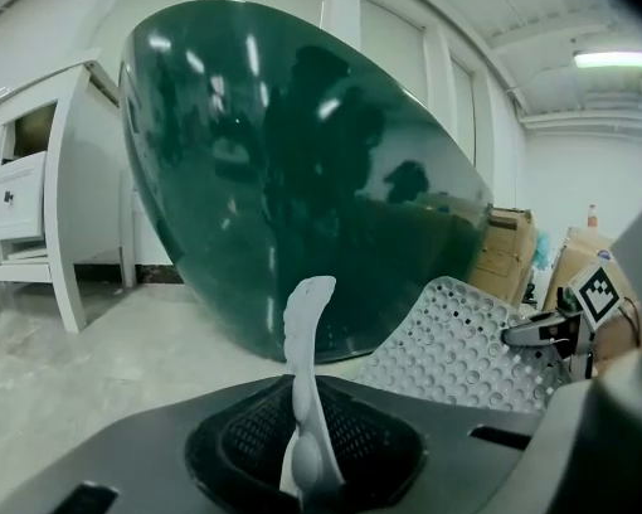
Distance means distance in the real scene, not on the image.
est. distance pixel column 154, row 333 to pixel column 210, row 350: 0.19 m
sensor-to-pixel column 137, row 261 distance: 0.63 m
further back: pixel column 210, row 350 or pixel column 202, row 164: Pixel column 210, row 350
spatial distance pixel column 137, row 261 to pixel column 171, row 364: 0.65 m
